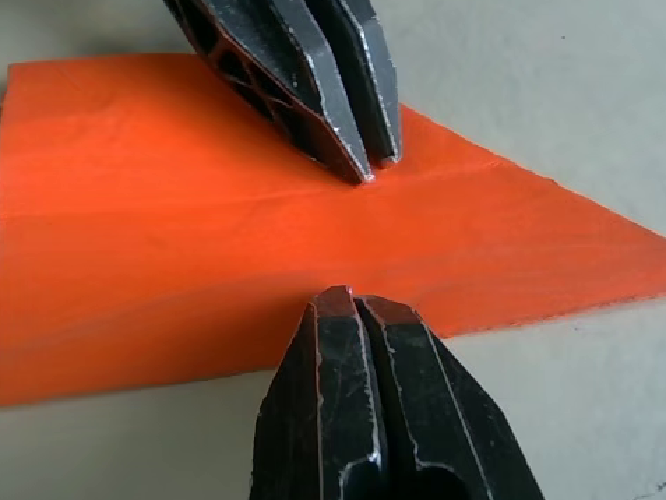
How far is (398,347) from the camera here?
0.240ft

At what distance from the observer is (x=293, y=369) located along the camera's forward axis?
72 mm

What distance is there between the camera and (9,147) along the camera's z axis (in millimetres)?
116

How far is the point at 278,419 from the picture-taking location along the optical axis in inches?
2.65

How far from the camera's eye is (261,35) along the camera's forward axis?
0.336 ft

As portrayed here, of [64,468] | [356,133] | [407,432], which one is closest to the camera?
[407,432]

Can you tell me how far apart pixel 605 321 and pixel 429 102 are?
0.207 feet

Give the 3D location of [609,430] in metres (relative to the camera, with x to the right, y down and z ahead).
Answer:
(0.049, 0.032, 0.097)

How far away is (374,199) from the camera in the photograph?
11.7cm

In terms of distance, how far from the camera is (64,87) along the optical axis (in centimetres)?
12.3

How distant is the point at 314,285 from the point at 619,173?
7.4 cm

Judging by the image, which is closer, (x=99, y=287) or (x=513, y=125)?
(x=99, y=287)

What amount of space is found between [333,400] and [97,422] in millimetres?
50

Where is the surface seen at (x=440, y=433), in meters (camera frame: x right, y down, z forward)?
(0.012, 0.021, 0.062)

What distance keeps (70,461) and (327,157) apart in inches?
2.91

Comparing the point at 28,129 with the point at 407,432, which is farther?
the point at 28,129

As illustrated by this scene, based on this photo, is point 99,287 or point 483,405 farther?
point 99,287

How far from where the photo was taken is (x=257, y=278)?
10.4 centimetres

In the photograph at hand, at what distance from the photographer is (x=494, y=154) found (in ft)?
0.410

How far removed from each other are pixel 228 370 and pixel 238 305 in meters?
0.012

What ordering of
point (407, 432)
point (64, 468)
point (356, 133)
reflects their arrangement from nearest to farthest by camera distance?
1. point (407, 432)
2. point (64, 468)
3. point (356, 133)

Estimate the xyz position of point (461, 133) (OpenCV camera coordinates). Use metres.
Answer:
(0.030, -0.027, 0.128)
